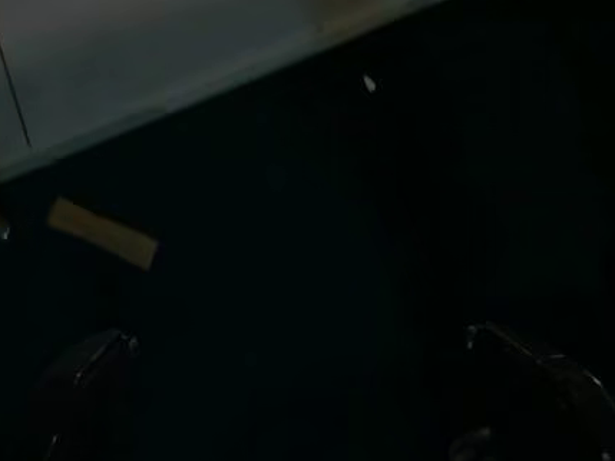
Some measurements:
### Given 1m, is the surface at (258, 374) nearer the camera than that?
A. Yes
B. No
A.

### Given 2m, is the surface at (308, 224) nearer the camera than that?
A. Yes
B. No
A.

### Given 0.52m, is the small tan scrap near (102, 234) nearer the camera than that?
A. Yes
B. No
B.

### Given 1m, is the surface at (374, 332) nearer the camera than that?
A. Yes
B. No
A.

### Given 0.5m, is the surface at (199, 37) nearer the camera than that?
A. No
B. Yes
A.

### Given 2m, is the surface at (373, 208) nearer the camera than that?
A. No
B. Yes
B.

